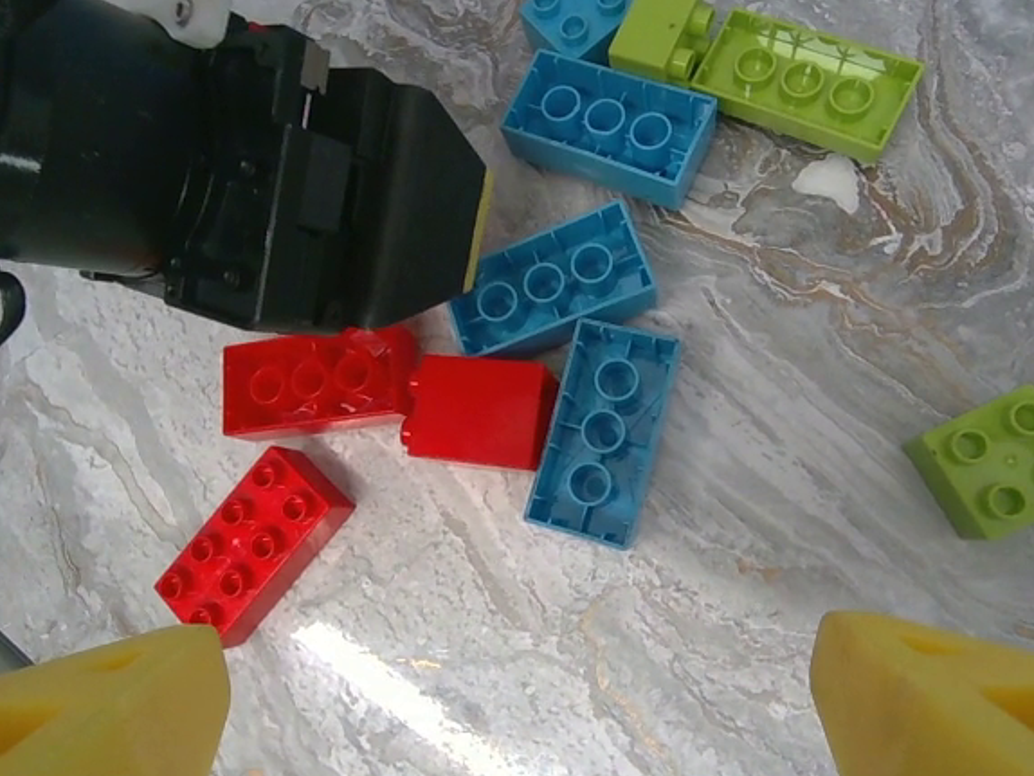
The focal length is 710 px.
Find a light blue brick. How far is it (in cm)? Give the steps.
Position in the image: (582, 269)
Edges: (454, 327), (643, 251)
Apparent size = sqrt((643 - 454)**2 + (327 - 251)**2) = 204 px
True size ~ 6.3 cm
Depth = focal length * true size / apparent size = 710 * 6.3 / 204 = 21.9 cm
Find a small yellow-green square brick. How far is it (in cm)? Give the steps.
Position in the image: (1002, 467)
Edges: (973, 411), (1030, 524)
Apparent size = sqrt((1030 - 973)**2 + (524 - 411)**2) = 127 px
True size ~ 3.1 cm
Depth = focal length * true size / apparent size = 710 * 3.1 / 127 = 17.3 cm
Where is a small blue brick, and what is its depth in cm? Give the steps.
Position in the image: (589, 488)
Edges: (577, 535), (631, 330)
Apparent size = sqrt((631 - 577)**2 + (535 - 330)**2) = 212 px
True size ~ 6.2 cm
Depth = focal length * true size / apparent size = 710 * 6.2 / 212 = 20.8 cm
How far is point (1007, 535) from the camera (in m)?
0.197
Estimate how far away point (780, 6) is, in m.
0.244
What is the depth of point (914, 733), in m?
0.072
